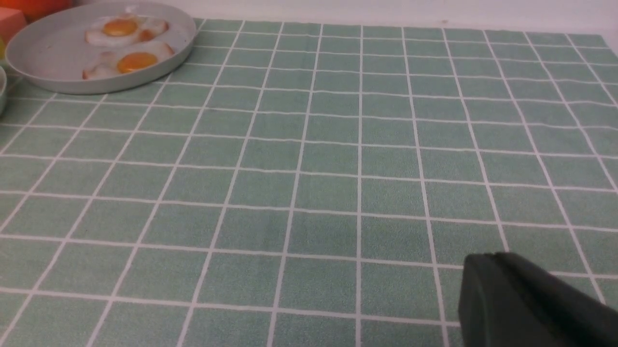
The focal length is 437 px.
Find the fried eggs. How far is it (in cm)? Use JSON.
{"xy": [136, 61], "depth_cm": 44.7}
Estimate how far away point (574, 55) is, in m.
0.493
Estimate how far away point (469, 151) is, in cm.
36.8
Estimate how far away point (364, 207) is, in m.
0.320
